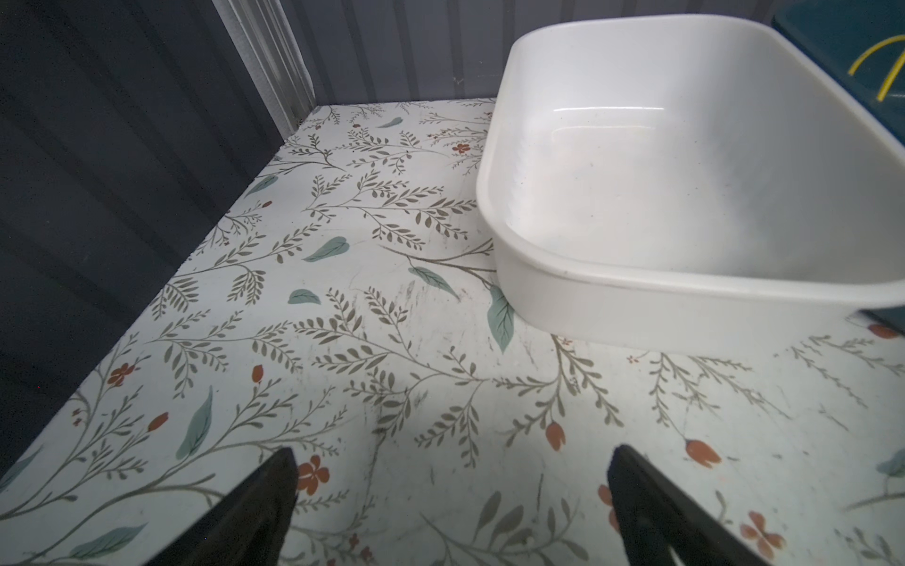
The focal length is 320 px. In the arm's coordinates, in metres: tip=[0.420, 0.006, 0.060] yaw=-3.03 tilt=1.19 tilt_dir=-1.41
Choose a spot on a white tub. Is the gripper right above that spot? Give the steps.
White tub: pixel (693, 181)
Spot straight below the gripper: (463, 497)
Offset right in the image: about 0.167 m
Offset up in the image: about 0.167 m
Image right, in the arm's axes = (cos(yaw), sin(yaw)) = (cos(-3.03), sin(-3.03)) = (-0.994, -0.111)
Image up, in the arm's axes = (-sin(yaw), cos(yaw)) = (0.111, -0.994)
Move = offset right * image right + offset up * image up = 0.167 * (-0.994, -0.111) + 0.167 * (0.111, -0.994) = (-0.147, -0.185) m
Target = tip + move = (0.420, 0.006) + (-0.147, -0.185) = (0.273, -0.179) m
Distance to move = sqrt((-0.147)^2 + (-0.185)^2) = 0.236 m
Lined up (within 0.02 m)? 0.236 >= 0.02, so no
